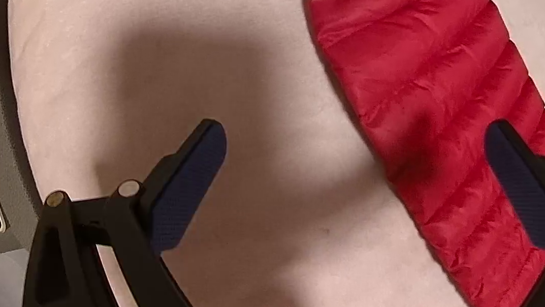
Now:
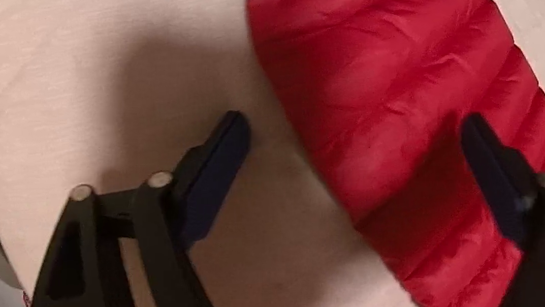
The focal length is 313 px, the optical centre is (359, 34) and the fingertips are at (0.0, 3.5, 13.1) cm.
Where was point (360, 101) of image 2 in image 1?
[396, 78]
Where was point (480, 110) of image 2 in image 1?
[482, 90]
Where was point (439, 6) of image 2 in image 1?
[453, 8]
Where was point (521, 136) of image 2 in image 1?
[513, 114]
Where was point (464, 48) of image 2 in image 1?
[471, 41]
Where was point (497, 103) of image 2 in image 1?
[495, 86]
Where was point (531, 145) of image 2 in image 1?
[519, 122]
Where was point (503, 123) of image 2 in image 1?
[498, 103]
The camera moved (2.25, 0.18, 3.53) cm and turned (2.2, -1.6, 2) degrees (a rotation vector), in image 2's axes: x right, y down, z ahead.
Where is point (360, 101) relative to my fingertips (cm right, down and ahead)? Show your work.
Same point in image 1: (396, 78)
Lens distortion: small
With the camera's turn undone = (396, 78) rotated by (-2.2, 1.6, -2) degrees = (407, 89)
Disparity in x = 407 - 360 = 47 px
Pixels from centre = 407 - 359 = 48 px
Depth = (focal length · move right - pixels from centre · move ahead) / disparity = (313 · 2.25 - 48 · 3.53) / 47 = (704.25 - 169.44) / 47 = 534.81 / 47 = 11.4 cm
Right of the camera = (x - centre x) · depth / focal length = (360 - 359) · 11.4 / 313 = 0.0 cm
Down from the camera = (y - centre y) · depth / focal length = (101 - 34) · 11.4 / 313 = 2.4 cm
From the fingertips = (right, down, depth) - fingertips = (0.0, 2.4, 11.4) - (0.0, 3.5, 13.1) = (0.0, -1.1, -1.7) cm
Between the fingers? maybe
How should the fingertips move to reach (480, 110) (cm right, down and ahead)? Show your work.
Same point in image 1: (482, 90)
Lens distortion: too large to triangulate
Depth ≈ 13.7 cm
Right of the camera ≈ 5.7 cm
Down from the camera ≈ 3.6 cm
From the fingertips = (right, down, depth) - fingertips = (5.7, 3.6, 13.7) - (0.0, 3.5, 13.1) = (5.7, 0.1, 0.6) cm
Between the fingers? no
